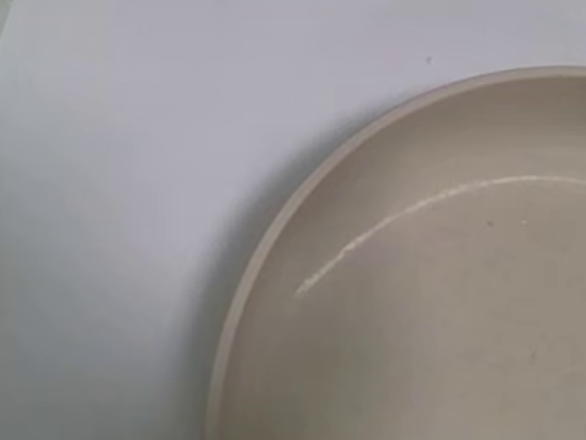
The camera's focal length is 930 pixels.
Prompt: Estimate the distance between the camera and point x=428, y=229. [millimeters]
Response: 253 mm

Prompt: How far into the scene is point x=84, y=349, counting from the camera, in millimeters?
Response: 231 mm

Prompt: What is the distance between the camera and point x=46, y=108, in millimeters?
Response: 259 mm

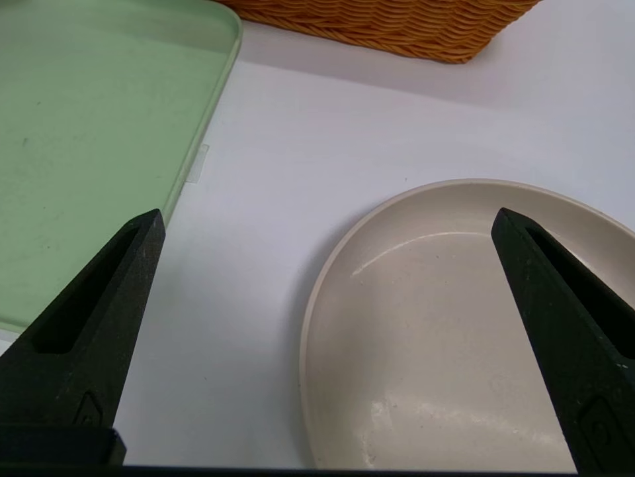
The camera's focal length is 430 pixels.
Prompt: Estimate the distance between the camera and the beige plate at x=458, y=331. [millimeters]
Response: 227 mm

Prompt: How far into the scene is point x=315, y=399, counting from the camera, in millimeters?
Response: 186 mm

Prompt: What is the distance between the camera and point x=451, y=97, in millimeters?
Response: 332 mm

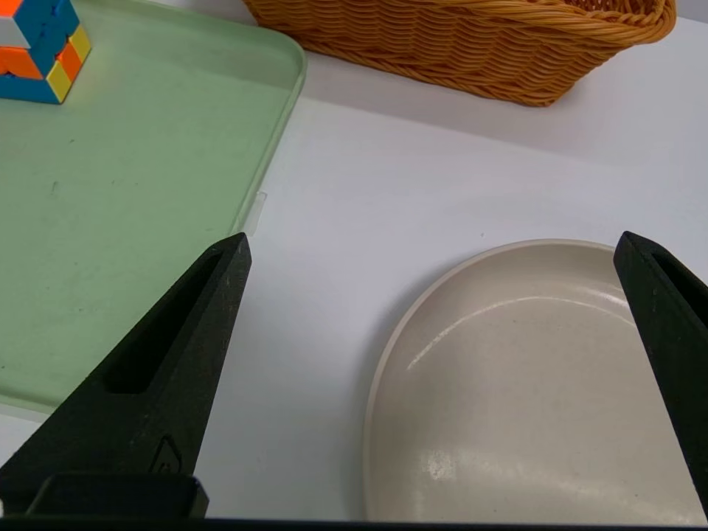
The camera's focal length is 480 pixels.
Prompt: Estimate the distance between the camera and the tray at x=61, y=221. [millimeters]
Response: 265 mm

Prompt: How far into the scene is point x=573, y=452, counting from the camera, in millimeters?
Response: 213 mm

Prompt: What is the distance between the camera and the plate at x=541, y=384, in millimeters?
Response: 229 mm

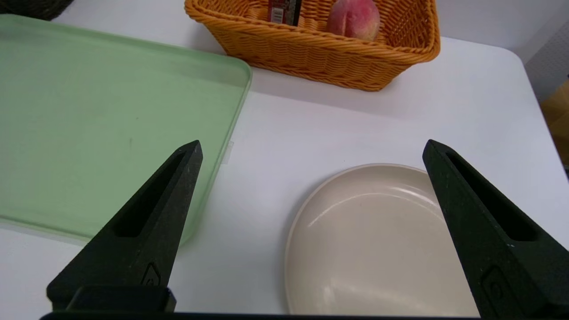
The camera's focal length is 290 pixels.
Prompt: Estimate the distance between the camera and point x=310, y=22. [millimeters]
Response: 453 mm

Prompt: How far into the scene is the cream plate at x=378, y=240, counting from the camera, in millimeters?
Response: 279 mm

Prompt: What is the distance between the camera and point x=338, y=211, in millimeters?
Response: 289 mm

